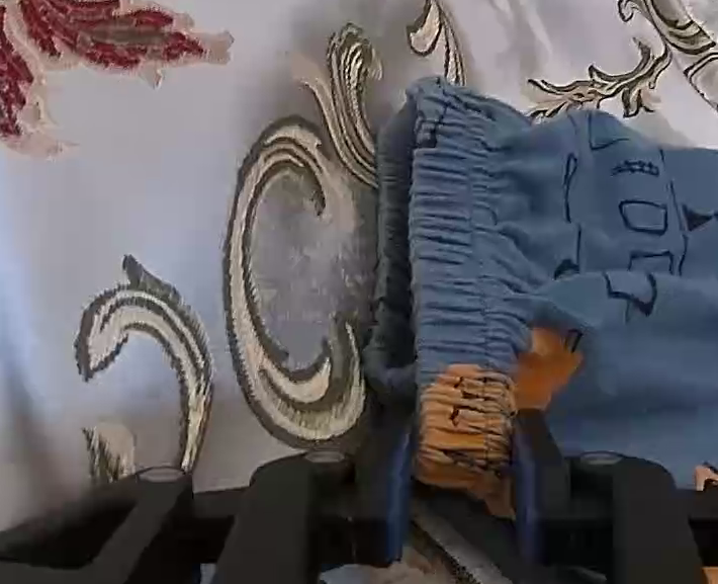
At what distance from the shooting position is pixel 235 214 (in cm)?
14.7

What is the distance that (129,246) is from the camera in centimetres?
13.0

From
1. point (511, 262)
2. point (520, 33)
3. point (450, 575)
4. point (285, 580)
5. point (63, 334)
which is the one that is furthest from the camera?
point (520, 33)

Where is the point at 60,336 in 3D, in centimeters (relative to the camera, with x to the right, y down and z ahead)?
(-4.8, 0.8, 11.3)

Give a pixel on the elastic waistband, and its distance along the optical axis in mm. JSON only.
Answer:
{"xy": [457, 253], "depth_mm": 168}

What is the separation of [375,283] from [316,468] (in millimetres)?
77

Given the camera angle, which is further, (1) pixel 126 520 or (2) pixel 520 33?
(2) pixel 520 33

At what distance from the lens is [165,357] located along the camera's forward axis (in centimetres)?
12.6

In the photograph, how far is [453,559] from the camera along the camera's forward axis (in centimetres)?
14.6

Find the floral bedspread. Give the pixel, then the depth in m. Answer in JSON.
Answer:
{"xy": [47, 152], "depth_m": 0.129}

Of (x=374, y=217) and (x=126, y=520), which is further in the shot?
(x=374, y=217)

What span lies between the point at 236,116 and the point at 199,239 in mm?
33

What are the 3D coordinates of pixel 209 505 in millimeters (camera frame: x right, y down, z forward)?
(-20, 28, 95)

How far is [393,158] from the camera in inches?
7.46

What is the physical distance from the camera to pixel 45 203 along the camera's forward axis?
123 mm

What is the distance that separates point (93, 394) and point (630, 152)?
160 mm

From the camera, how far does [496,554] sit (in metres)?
0.148

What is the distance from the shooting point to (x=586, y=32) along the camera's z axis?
0.310 meters

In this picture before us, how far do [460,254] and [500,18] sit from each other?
16.8cm
